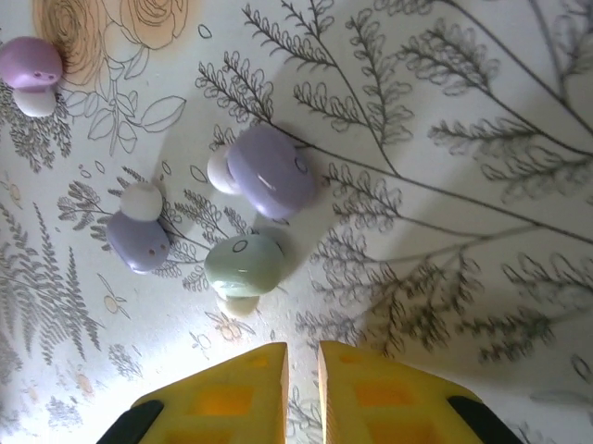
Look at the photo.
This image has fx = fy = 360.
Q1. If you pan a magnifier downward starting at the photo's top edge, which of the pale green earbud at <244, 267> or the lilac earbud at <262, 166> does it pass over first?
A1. the lilac earbud

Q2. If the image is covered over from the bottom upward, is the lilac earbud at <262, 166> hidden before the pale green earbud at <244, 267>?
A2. no

